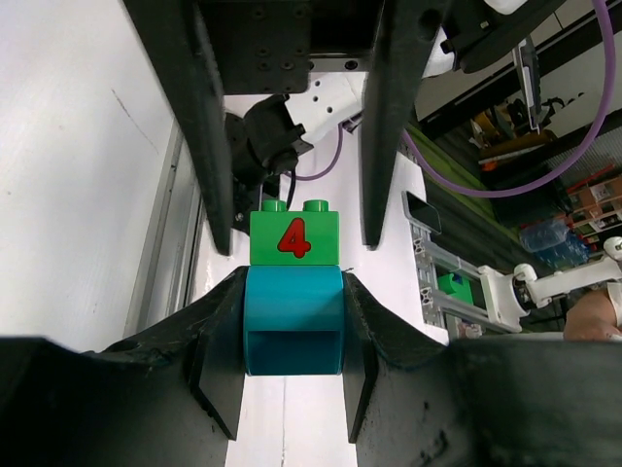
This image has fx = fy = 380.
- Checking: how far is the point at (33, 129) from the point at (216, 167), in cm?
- Approximately 39.2 cm
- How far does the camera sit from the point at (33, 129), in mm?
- Approximately 409 mm
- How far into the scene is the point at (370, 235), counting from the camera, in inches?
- Approximately 6.0 in
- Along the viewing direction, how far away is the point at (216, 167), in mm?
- Approximately 136 mm
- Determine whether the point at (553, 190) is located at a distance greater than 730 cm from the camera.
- No
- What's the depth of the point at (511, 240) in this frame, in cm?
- Approximately 410.7 cm
